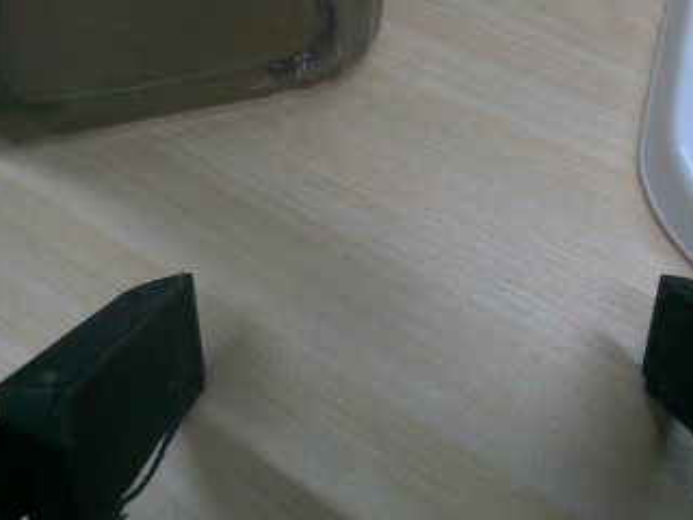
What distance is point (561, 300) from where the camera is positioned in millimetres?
102

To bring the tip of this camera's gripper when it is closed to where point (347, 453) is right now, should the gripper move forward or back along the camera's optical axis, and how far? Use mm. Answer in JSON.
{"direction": "back", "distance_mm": 20}

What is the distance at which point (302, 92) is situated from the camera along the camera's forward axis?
0.446 ft

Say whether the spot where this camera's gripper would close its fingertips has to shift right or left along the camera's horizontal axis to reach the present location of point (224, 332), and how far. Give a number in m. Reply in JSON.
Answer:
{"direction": "left", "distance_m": 0.043}

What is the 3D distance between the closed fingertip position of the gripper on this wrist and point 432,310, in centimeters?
0.9

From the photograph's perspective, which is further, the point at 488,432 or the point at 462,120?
the point at 462,120

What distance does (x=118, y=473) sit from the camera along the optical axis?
6.3 cm

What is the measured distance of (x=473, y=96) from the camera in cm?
13.2

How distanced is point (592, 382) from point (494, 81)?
88 millimetres

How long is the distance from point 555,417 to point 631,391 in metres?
0.017

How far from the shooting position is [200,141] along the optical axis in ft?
0.424

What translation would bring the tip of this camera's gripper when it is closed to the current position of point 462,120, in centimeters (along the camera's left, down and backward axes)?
(-1.5, -4.7, -1.6)

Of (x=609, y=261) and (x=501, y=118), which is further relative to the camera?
(x=501, y=118)

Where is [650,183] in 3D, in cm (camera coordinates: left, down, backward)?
(-7.6, -1.9, -11.2)

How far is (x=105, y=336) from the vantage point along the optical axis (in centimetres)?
6.4

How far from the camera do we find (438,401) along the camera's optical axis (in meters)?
0.094

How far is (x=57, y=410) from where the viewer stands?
0.054 m

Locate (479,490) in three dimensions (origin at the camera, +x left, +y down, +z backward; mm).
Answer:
(-25, 43, -86)

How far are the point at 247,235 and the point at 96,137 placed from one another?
55 mm

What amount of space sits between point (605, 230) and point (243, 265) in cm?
8.7

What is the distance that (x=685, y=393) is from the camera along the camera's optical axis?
0.243 ft

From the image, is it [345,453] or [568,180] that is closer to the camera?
[345,453]

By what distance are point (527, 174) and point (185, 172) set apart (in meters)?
0.089

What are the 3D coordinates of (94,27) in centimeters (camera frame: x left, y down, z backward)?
(7.9, -7.4, -15.4)

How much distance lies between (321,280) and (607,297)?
0.065 m
